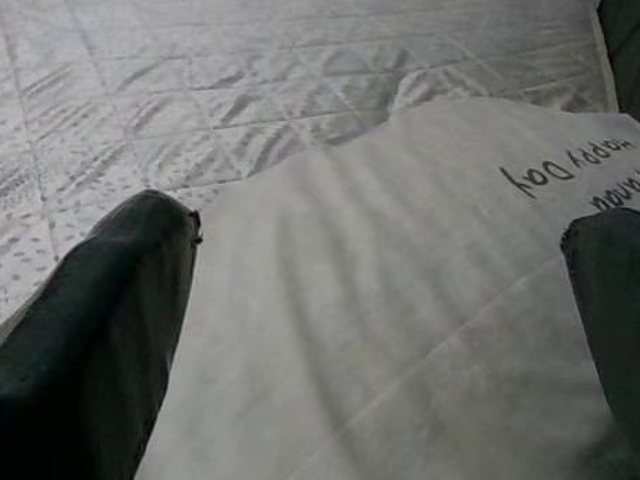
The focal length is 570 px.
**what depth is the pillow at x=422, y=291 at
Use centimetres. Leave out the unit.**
29.5

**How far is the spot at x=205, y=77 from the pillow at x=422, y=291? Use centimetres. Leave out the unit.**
55.4

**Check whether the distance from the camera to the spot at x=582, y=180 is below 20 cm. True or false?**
False

